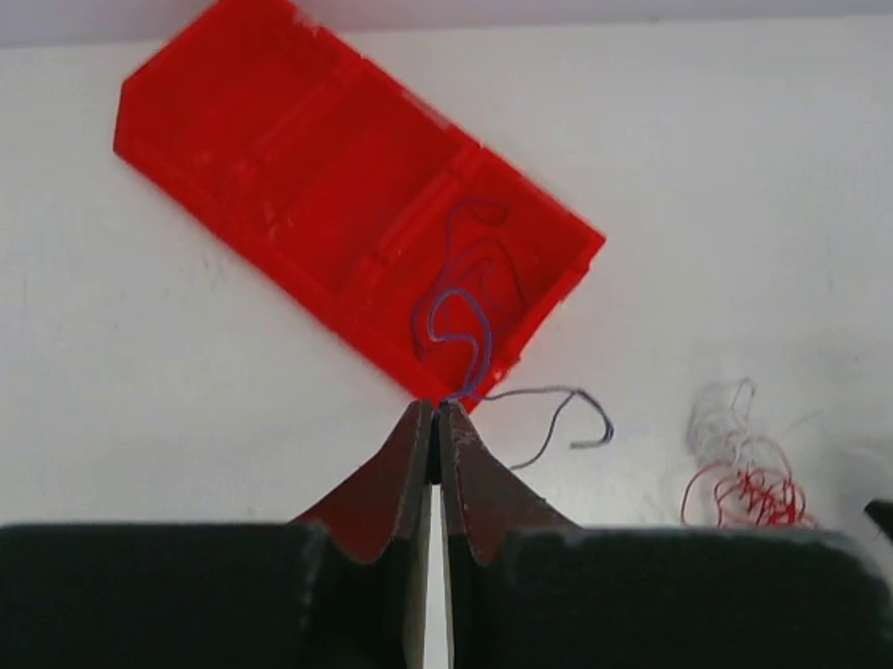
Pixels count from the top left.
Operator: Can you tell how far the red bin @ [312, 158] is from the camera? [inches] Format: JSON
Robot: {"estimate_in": 20.0}
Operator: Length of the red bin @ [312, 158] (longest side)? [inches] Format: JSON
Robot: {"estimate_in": 14.1}
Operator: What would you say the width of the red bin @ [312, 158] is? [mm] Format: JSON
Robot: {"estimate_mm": 178}
